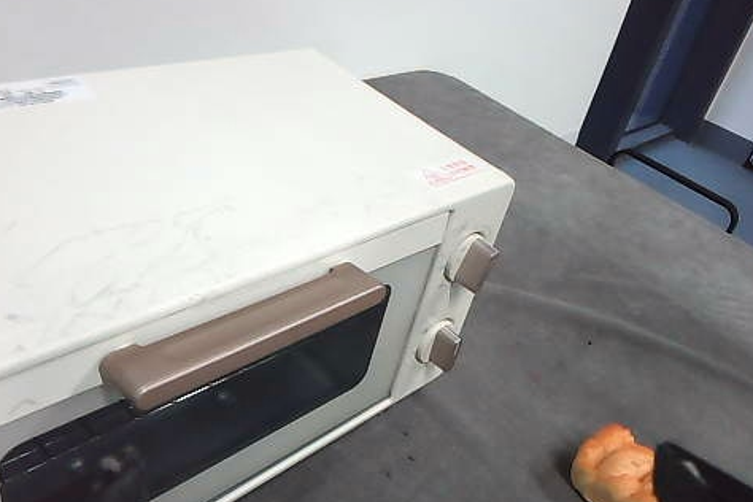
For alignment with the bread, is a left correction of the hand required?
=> nope
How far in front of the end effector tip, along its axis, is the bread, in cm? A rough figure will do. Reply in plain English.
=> 34 centimetres forward.
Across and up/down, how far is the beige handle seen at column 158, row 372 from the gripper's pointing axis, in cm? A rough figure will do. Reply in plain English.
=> Move 10 centimetres to the left and 6 centimetres down.
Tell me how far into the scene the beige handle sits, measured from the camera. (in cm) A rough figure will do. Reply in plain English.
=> Approximately 28 centimetres.
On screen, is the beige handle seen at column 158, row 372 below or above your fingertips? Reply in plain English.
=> The beige handle seen at column 158, row 372 appears above the fingertips in the frame.
